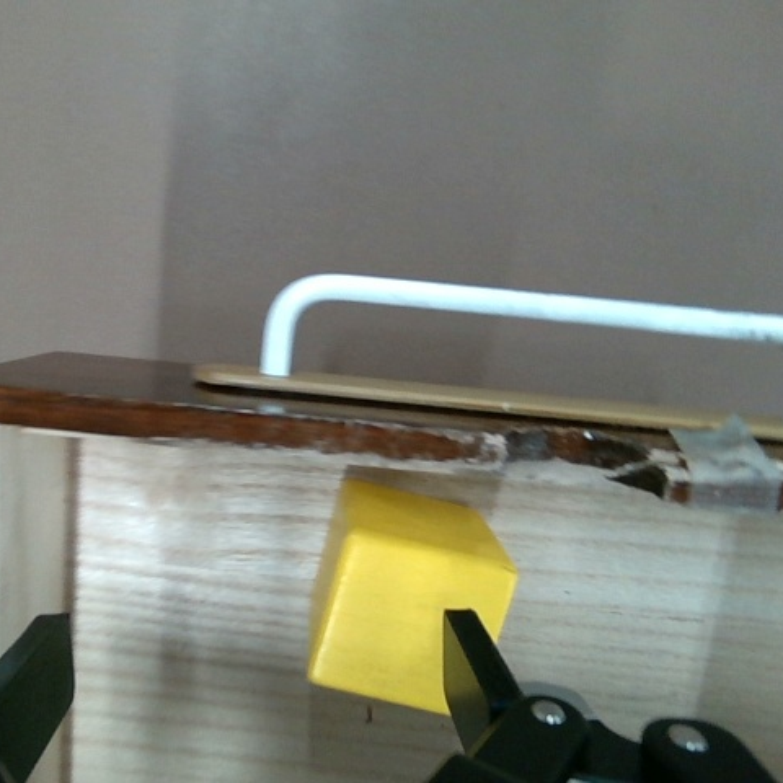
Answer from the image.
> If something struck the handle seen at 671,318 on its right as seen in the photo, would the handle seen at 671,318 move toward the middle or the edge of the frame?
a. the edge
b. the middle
b
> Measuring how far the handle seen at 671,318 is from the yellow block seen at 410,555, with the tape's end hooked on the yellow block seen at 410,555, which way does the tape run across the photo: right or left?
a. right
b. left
a
